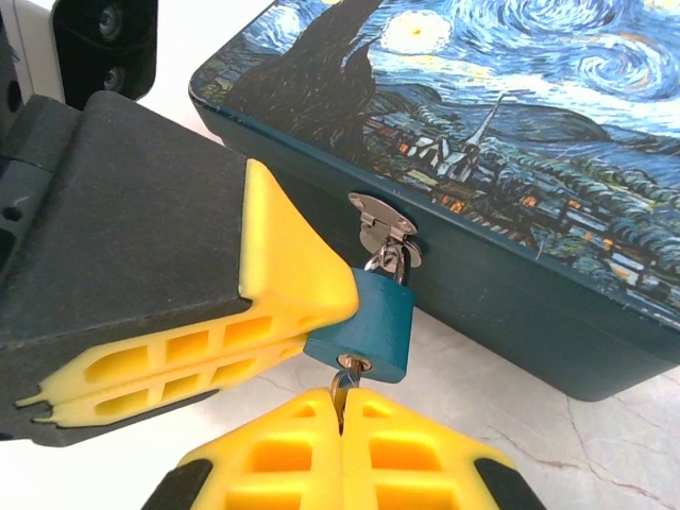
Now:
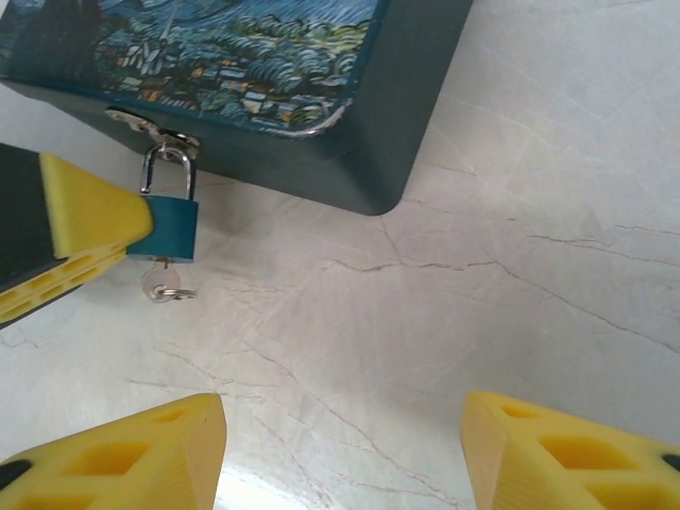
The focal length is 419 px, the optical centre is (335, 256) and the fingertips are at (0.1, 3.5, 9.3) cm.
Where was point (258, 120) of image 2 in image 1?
[638, 296]
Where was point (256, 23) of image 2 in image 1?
[618, 174]
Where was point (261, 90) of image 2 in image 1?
[637, 258]
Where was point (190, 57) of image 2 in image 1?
[516, 180]
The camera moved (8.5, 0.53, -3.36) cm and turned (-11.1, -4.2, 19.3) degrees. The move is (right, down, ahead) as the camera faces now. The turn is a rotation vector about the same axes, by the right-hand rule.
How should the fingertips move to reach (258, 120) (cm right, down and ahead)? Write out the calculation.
In image 1: (638, 296)
Lens distortion: small
Without the rotation = (638, 296) rotated by (11.1, 4.2, -19.3) degrees = (677, 99)
Shift in x = 677 - 258 = 419 px
Pixels from centre = 677 - 335 = 342 px
Depth = (focal length * move right - pixels from centre * move ahead) / shift = (419 * 8.5 - 342 * (-3.36)) / 419 = (3561.5 - (-1149.12)) / 419 = 4710.62 / 419 = 11.2 cm
Right of the camera = (x - centre x) * depth / focal length = (258 - 335) * 11.2 / 419 = -2.1 cm
Down from the camera = (y - centre y) * depth / focal length = (120 - 256) * 11.2 / 419 = -3.6 cm
From the fingertips = (right, down, depth) - fingertips = (-2.1, -3.6, 11.2) - (0.1, 3.5, 9.3) = (-2.2, -7.1, 1.9) cm
If I closed now, would that point be between the fingertips? no
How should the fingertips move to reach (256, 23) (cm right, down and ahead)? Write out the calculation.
In image 1: (618, 174)
Lens distortion: small
Without the rotation = (618, 174) rotated by (11.1, 4.2, -19.3) degrees = (627, -31)
Shift in x = 627 - 256 = 371 px
Pixels from centre = 627 - 335 = 292 px
Depth = (focal length * move right - pixels from centre * move ahead) / shift = (419 * 8.5 - 292 * (-3.36)) / 371 = (3561.5 - (-981.12)) / 371 = 4542.62 / 371 = 12.2 cm
Right of the camera = (x - centre x) * depth / focal length = (256 - 335) * 12.2 / 419 = -2.3 cm
Down from the camera = (y - centre y) * depth / focal length = (23 - 256) * 12.2 / 419 = -6.8 cm
From the fingertips = (right, down, depth) - fingertips = (-2.3, -6.8, 12.2) - (0.1, 3.5, 9.3) = (-2.4, -10.3, 2.9) cm
If I closed now, would that point be between the fingertips? no
